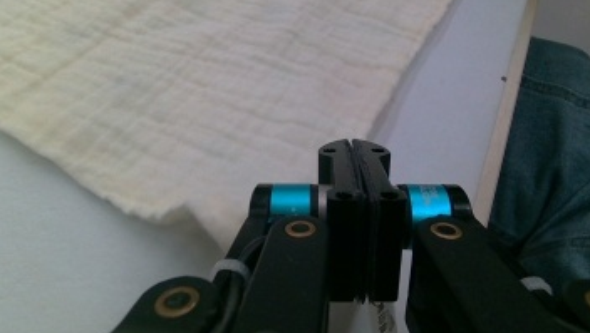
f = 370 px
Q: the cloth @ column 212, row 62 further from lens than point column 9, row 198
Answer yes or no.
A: Yes.
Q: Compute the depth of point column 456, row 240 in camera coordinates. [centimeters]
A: Approximately 6.7 centimeters.
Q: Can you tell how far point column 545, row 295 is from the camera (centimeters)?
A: Approximately 5.8 centimeters.
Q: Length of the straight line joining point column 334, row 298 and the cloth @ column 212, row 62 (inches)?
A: Approximately 5.2 inches.
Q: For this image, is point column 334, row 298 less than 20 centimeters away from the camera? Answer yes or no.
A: Yes.
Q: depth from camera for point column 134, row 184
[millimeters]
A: Approximately 143 millimeters.
